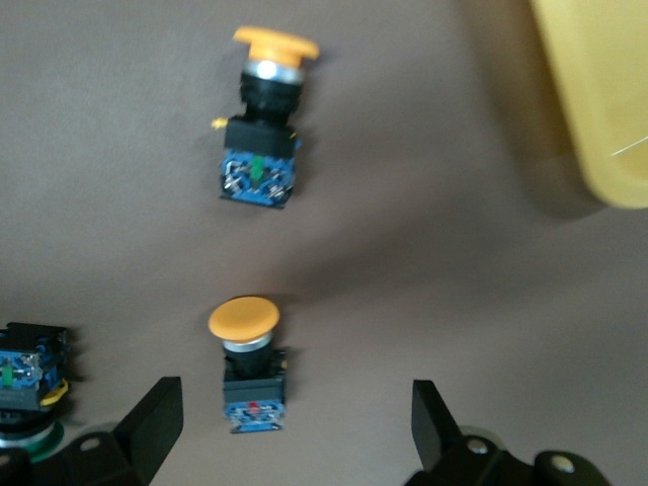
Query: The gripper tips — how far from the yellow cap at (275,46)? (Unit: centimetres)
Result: 14.6 cm
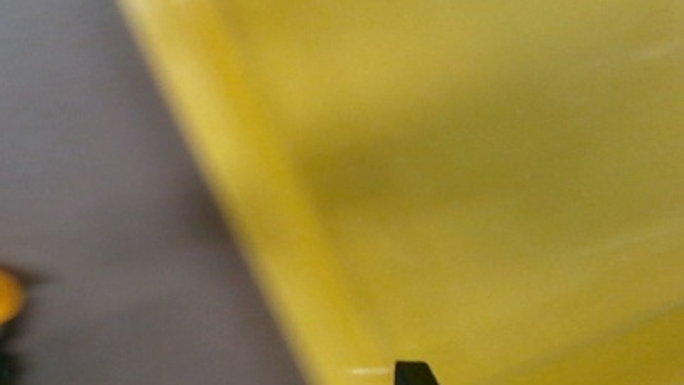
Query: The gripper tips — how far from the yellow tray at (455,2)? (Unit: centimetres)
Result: 15.7 cm
